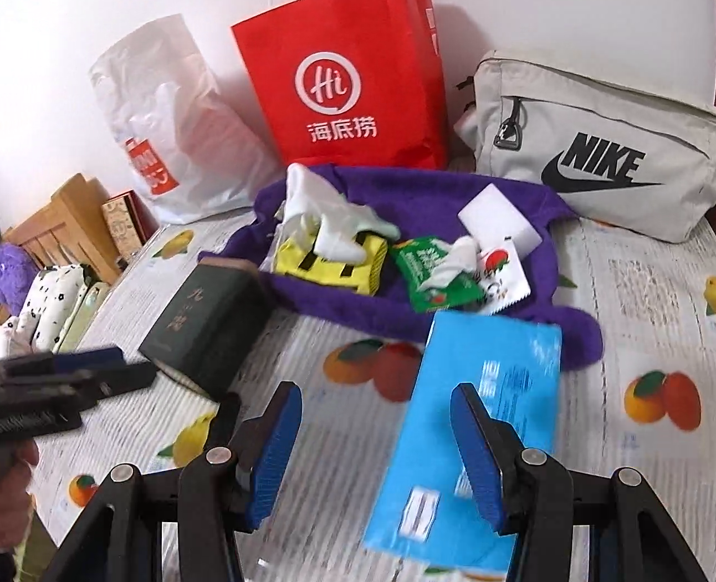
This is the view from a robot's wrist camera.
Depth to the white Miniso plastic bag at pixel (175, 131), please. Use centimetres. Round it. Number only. 37
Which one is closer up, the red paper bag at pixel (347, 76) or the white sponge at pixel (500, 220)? white sponge
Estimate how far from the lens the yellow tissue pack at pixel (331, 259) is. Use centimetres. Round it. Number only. 30
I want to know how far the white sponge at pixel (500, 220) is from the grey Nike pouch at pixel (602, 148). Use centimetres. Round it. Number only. 15
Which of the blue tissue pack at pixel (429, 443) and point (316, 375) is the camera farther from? point (316, 375)
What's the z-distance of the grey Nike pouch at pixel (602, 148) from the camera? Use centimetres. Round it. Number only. 27
